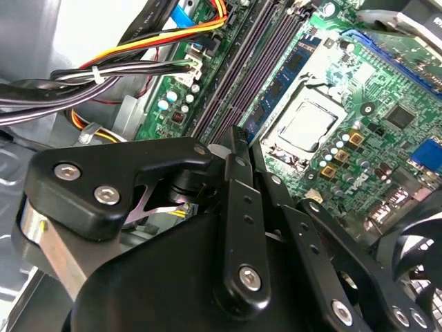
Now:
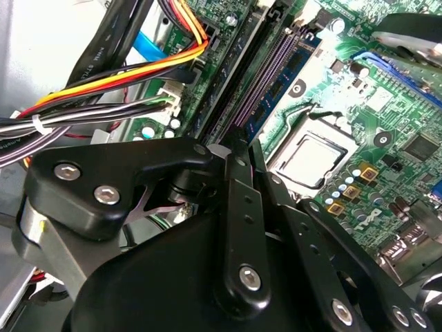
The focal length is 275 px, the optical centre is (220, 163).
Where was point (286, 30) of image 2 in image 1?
[288, 10]
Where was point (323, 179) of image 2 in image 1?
[317, 143]
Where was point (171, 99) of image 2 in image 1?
[195, 64]
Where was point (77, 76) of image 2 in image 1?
[128, 36]
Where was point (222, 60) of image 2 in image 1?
[236, 36]
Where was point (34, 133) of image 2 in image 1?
[89, 83]
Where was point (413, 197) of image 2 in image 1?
[395, 163]
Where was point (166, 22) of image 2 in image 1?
[190, 4]
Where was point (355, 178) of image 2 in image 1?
[344, 143]
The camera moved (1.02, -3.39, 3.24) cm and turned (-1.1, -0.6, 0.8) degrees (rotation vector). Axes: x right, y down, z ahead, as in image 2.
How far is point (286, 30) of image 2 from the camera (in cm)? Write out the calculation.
Match in image 1: (288, 10)
Lens distortion: small
Without the rotation = (288, 10) rotated by (1.1, 0.6, -0.8) degrees = (290, 2)
Shift in y = 2 - 30 = -28 px
Pixels from centre = 2 - 163 = -161 px
Depth = (focal length * move down - pixels from centre * move ahead) / shift = (275 * (-3.39) - (-161) * 3.24) / (-28) = (-932.25 - (-521.64)) / (-28) = -410.61 / (-28) = 14.7 cm
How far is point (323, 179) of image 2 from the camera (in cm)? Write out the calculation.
Match in image 1: (317, 143)
Lens distortion: small
Without the rotation = (317, 143) rotated by (1.1, 0.6, -0.8) degrees = (320, 136)
Shift in y = 136 - 179 = -43 px
Pixels from centre = 136 - 163 = -27 px
Depth = (focal length * move down - pixels from centre * move ahead) / shift = (275 * (-3.39) - (-27) * 3.24) / (-43) = (-932.25 - (-87.48)) / (-43) = -844.77 / (-43) = 19.6 cm
